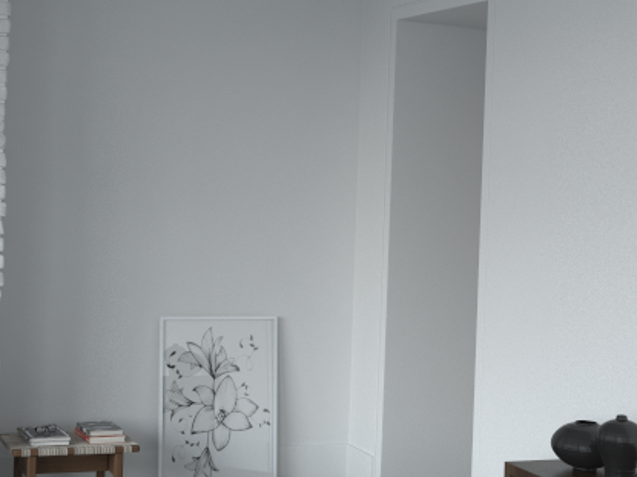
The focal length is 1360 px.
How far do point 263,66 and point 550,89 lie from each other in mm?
1985

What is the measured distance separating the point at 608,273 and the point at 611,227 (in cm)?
17

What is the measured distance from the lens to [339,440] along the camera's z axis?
7.40 m

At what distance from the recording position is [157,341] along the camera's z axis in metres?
6.97

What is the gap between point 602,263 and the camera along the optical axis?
5.23m

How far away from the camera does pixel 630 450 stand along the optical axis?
468 cm

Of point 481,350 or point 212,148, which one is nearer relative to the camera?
point 481,350

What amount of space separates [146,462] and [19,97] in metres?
1.97

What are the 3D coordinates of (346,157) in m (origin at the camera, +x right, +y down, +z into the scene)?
(0.15, -0.44, 7.31)

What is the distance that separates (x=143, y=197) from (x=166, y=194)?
0.40 feet

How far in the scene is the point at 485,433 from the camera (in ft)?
19.8

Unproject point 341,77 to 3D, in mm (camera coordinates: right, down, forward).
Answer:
(122, -864, 7276)

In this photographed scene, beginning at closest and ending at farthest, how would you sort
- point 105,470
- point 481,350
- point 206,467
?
point 481,350 < point 105,470 < point 206,467

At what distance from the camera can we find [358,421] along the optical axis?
24.0 ft

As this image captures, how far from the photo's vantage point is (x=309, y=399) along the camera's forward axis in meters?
7.31

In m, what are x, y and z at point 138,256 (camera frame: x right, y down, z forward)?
(-0.92, 0.09, 6.91)

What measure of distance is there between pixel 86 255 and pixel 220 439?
118 cm

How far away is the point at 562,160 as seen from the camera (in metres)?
5.49

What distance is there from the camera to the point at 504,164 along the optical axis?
5.91 metres

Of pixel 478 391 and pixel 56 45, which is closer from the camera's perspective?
pixel 478 391

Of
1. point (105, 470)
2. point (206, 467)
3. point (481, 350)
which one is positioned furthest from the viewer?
point (206, 467)

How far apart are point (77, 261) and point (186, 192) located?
26.2 inches
